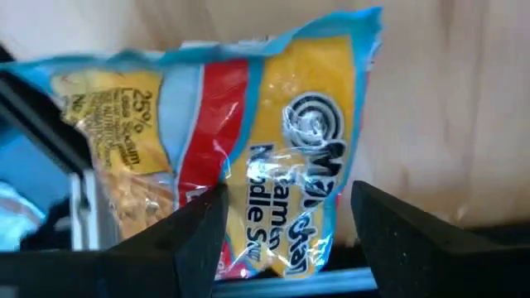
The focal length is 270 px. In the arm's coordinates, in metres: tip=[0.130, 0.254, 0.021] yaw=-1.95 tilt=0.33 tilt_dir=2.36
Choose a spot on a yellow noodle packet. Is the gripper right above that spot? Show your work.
Yellow noodle packet: pixel (248, 157)
Going straight down, the gripper lands at: (290, 195)
Gap right in the image ≈ -0.015 m
Gap up in the image ≈ 0.025 m
Image right, in the arm's axes = (cos(yaw), sin(yaw)) = (cos(-1.95), sin(-1.95)) = (-0.370, -0.929)
Image up, in the arm's axes = (-sin(yaw), cos(yaw)) = (0.929, -0.370)
Move = gap right × image right + gap up × image up = -0.015 × (-0.370, -0.929) + 0.025 × (0.929, -0.370) = (0.029, 0.005) m
Target = tip + move = (0.130, 0.254) + (0.029, 0.005) = (0.159, 0.259) m
Distance to move = √(0.029² + 0.005²) = 0.029 m
Lined up (within 0.02 m)? 0.029 ≥ 0.02, so no
